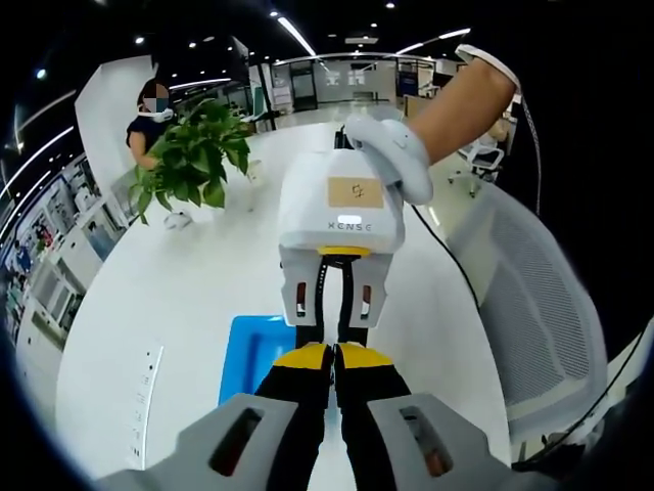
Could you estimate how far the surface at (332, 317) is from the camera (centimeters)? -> 32.7 centimeters
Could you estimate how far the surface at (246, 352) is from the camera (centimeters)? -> 28.0 centimeters
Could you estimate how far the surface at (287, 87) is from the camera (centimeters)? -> 466.3 centimeters
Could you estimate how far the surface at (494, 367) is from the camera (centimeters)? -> 21.6 centimeters
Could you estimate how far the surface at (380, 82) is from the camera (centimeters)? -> 440.6 centimeters
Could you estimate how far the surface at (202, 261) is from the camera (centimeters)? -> 45.2 centimeters
